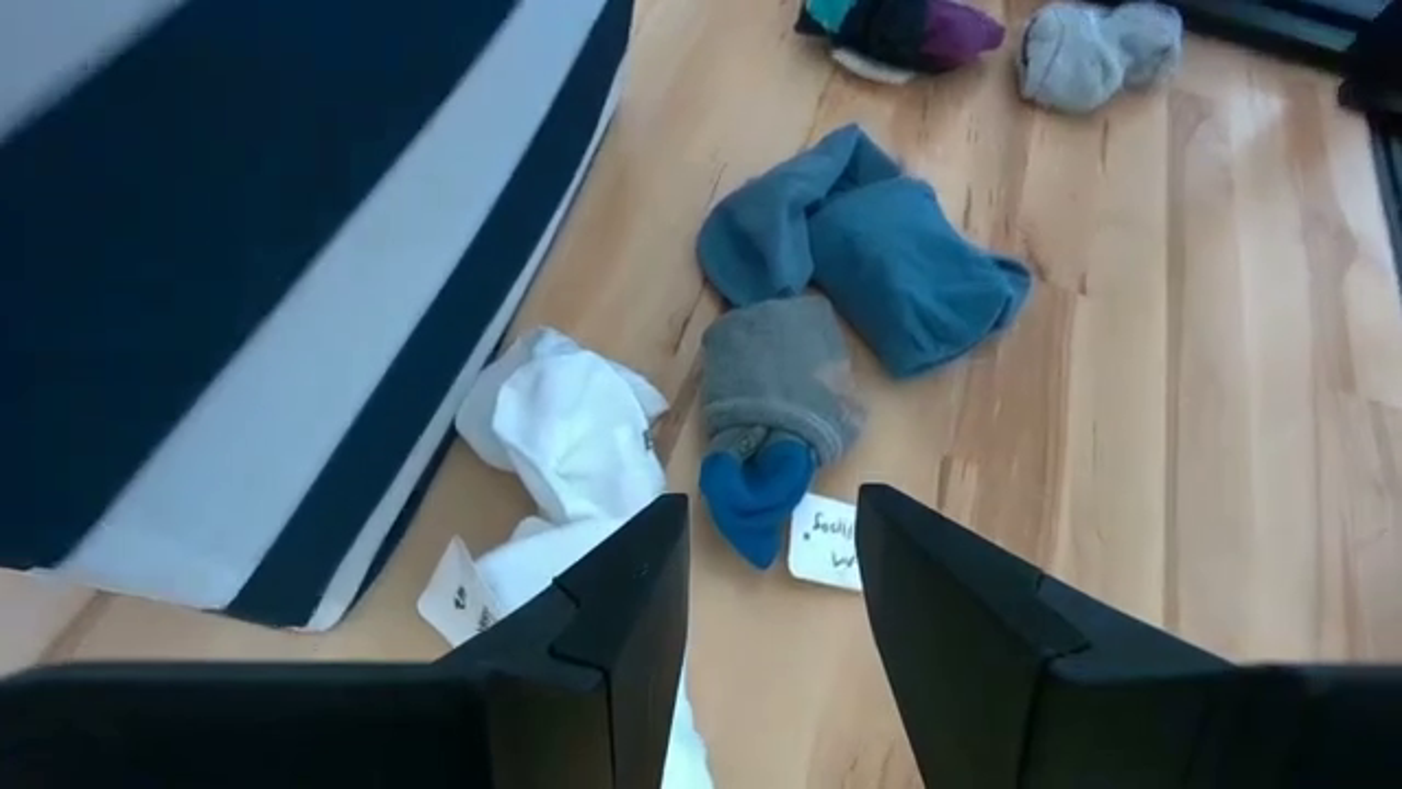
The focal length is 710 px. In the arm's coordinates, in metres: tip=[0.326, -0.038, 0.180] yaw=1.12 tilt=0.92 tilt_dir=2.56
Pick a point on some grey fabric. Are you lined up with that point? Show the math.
Grey fabric: at (776, 386)
Spot straight below the gripper: (653, 720)
Error right in the picture ≈ 0.044 m
Error up in the picture ≈ 0.129 m
Picture right, in the arm's axes = (cos(yaw), sin(yaw)) = (cos(1.12), sin(1.12)) = (0.436, 0.900)
Picture up, in the arm's axes = (-sin(yaw), cos(yaw)) = (-0.900, 0.436)
Move = error right × picture right + error up × picture up = 0.044 × (0.436, 0.900) + 0.129 × (-0.900, 0.436) = (-0.097, 0.096) m
New position = tip + move = (0.326, -0.038) + (-0.097, 0.096) = (0.229, 0.058) m
Distance to move = √((-0.097)² + 0.096²) = 0.136 m
Lined up (within 0.02 m)? 0.136 ≥ 0.02, so no
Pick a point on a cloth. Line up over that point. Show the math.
Cloth: at (835, 222)
Spot straight below the gripper: (653, 720)
Error right in the picture ≈ 0.079 m
Error up in the picture ≈ 0.229 m
Picture right, in the arm's axes = (cos(yaw), sin(yaw)) = (cos(1.12), sin(1.12)) = (0.436, 0.900)
Picture up, in the arm's axes = (-sin(yaw), cos(yaw)) = (-0.900, 0.436)
Move = error right × picture right + error up × picture up = 0.079 × (0.436, 0.900) + 0.229 × (-0.900, 0.436) = (-0.172, 0.171) m
New position = tip + move = (0.326, -0.038) + (-0.172, 0.171) = (0.154, 0.133) m
Distance to move = √((-0.172)² + 0.171²) = 0.243 m
Lined up before the move (within 0.02 m)? 0.243 ≥ 0.02, so no
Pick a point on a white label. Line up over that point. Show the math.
White label: at (824, 516)
Spot straight below the gripper: (653, 720)
Error right in the picture ≈ 0.072 m
Error up in the picture ≈ 0.085 m
Picture right, in the arm's axes = (cos(yaw), sin(yaw)) = (cos(1.12), sin(1.12)) = (0.436, 0.900)
Picture up, in the arm's axes = (-sin(yaw), cos(yaw)) = (-0.900, 0.436)
Move = error right × picture right + error up × picture up = 0.072 × (0.436, 0.900) + 0.085 × (-0.900, 0.436) = (-0.045, 0.102) m
New position = tip + move = (0.326, -0.038) + (-0.045, 0.102) = (0.281, 0.064) m
Distance to move = √((-0.045)² + 0.102²) = 0.111 m
Lined up before the move (within 0.02 m)? 0.111 ≥ 0.02, so no
